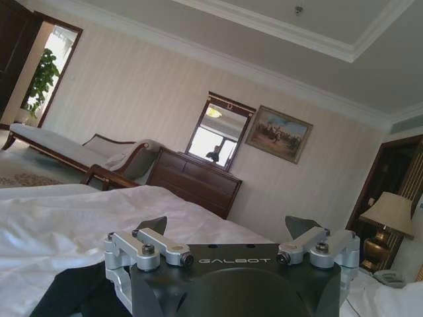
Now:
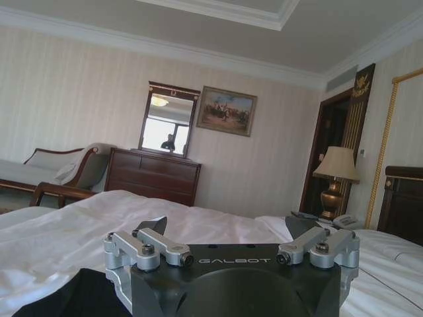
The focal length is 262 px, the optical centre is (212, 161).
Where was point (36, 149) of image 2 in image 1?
[95, 135]
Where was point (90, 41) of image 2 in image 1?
[164, 46]
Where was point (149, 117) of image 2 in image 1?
[201, 126]
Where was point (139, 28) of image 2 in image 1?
[210, 40]
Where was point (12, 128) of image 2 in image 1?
[80, 112]
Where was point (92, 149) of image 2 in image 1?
[144, 144]
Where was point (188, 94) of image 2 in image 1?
[243, 110]
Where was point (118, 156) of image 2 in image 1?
[165, 156]
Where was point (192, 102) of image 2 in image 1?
[245, 118]
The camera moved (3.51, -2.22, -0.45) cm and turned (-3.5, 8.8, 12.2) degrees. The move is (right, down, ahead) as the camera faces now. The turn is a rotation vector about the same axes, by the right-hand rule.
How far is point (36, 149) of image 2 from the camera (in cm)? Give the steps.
In image 1: (95, 135)
Lens distortion: small
Corrected for the turn = (95, 135) rotated by (3.5, -8.8, -12.2) degrees = (37, 148)
Shift in x = 37 − 36 = 1 px, too small to triangulate
Depth ≈ 357.6 cm
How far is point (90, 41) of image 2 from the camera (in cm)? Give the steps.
In image 1: (164, 46)
Lens distortion: small
Corrected for the turn = (164, 46) rotated by (3.5, -8.8, -12.2) degrees = (92, 39)
Shift in x = 92 − 90 = 2 px, too small to triangulate
Depth ≈ 362.7 cm
